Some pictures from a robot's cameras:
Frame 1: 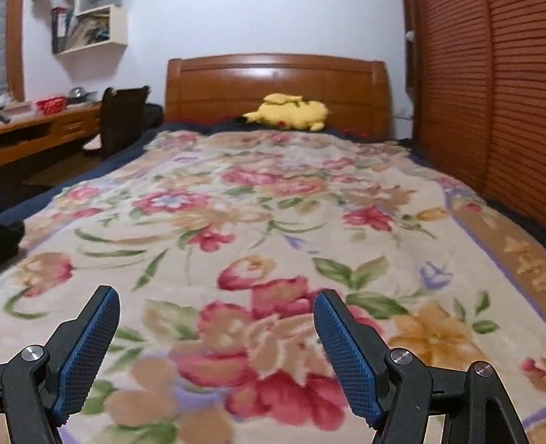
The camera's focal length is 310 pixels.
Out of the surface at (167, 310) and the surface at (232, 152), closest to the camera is the surface at (167, 310).
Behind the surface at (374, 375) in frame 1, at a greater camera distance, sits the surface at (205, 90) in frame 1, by 1.8 m.
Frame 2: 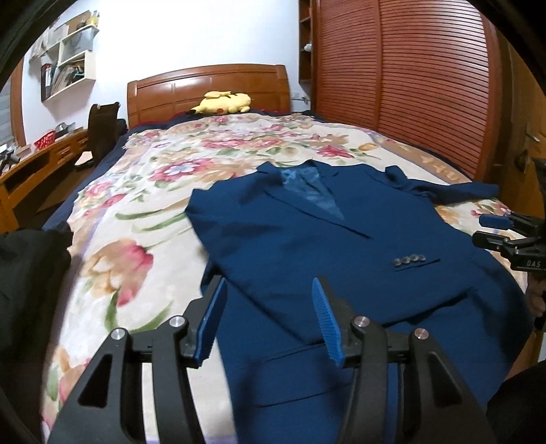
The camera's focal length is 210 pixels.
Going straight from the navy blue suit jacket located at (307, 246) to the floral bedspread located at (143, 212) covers 0.4 m.
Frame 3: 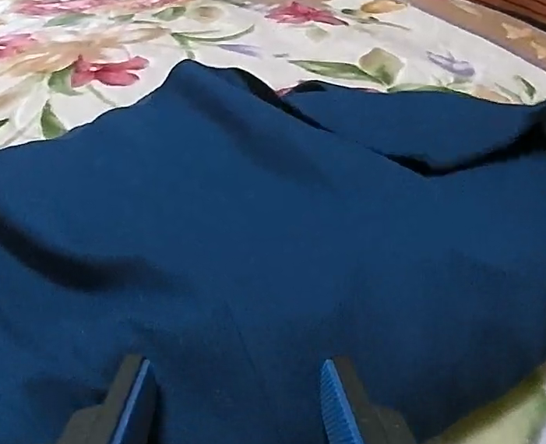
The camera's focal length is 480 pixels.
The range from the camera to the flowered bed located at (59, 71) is 0.5 m.
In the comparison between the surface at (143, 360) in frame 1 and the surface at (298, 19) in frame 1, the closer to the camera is the surface at (143, 360) in frame 1.
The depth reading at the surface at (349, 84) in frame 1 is 1.8 m.
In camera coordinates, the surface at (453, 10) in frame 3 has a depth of 0.8 m.
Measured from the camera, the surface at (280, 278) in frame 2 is 0.2 m away.
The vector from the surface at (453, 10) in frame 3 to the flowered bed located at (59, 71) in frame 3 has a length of 0.7 m.
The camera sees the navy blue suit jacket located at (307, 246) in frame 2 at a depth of 0.3 m.
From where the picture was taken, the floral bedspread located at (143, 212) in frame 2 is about 0.4 m away.
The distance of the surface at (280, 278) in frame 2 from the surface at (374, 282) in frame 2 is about 0.1 m.
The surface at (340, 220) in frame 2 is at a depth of 0.4 m.
